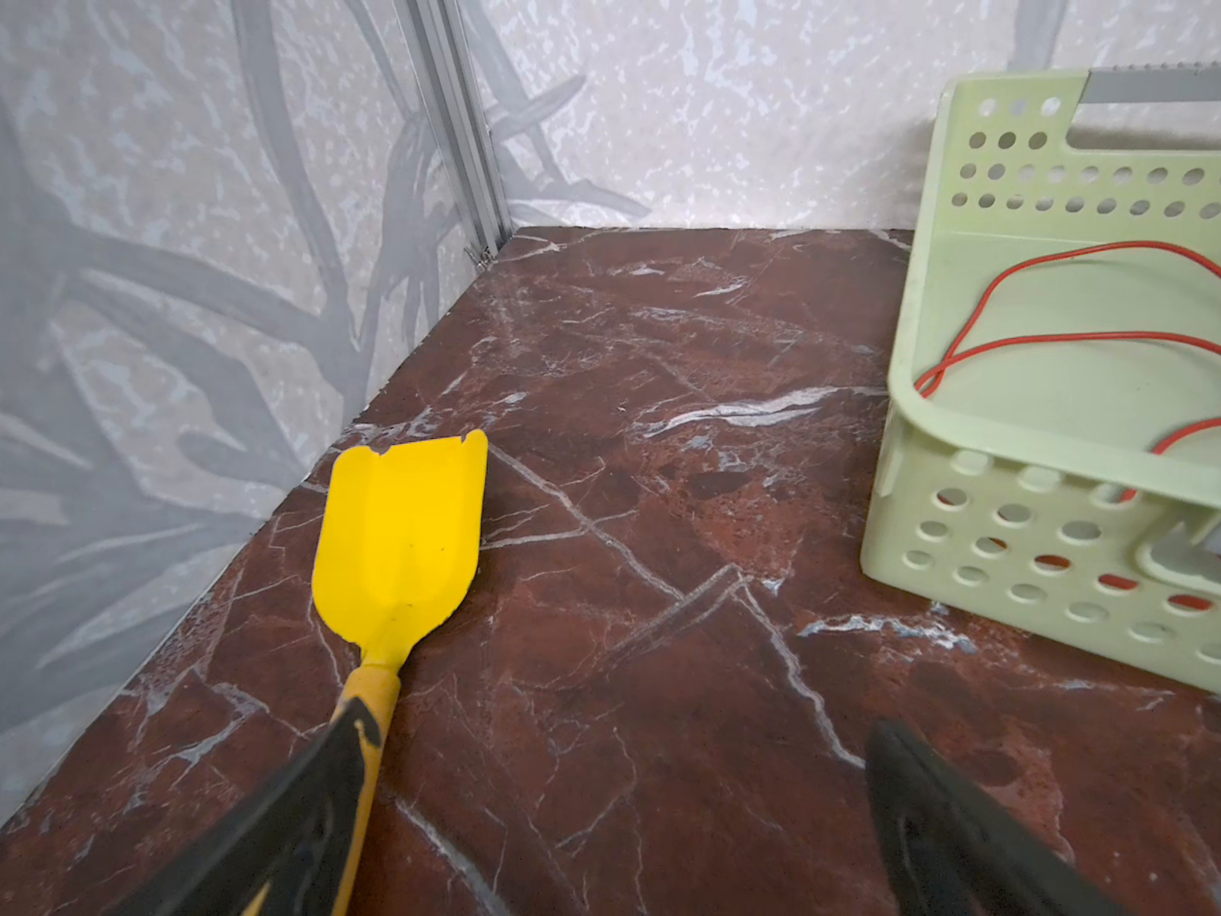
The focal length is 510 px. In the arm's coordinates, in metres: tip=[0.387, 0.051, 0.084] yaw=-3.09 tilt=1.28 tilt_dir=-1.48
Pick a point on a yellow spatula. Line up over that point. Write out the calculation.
Yellow spatula: pixel (400, 524)
Going straight down, the gripper lands at: (644, 851)
Error right in the picture ≈ -0.097 m
Error up in the picture ≈ 0.106 m
Picture right, in the arm's axes = (cos(yaw), sin(yaw)) = (cos(-3.09), sin(-3.09)) = (-0.999, -0.052)
Picture up, in the arm's axes = (-sin(yaw), cos(yaw)) = (0.052, -0.999)
Move = error right × picture right + error up × picture up = -0.097 × (-0.999, -0.052) + 0.106 × (0.052, -0.999) = (0.102, -0.101) m
Target = tip + move = (0.387, 0.051) + (0.102, -0.101) = (0.489, -0.050) m
Distance to move = √(0.102² + (-0.101)²) = 0.144 m
Lined up before the move (within 0.02 m)? 0.144 ≥ 0.02, so no
